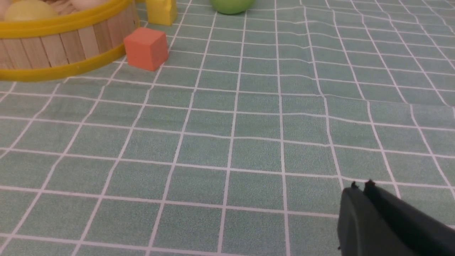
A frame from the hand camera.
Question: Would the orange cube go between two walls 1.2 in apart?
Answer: no

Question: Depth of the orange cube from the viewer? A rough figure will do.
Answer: approximately 15 in

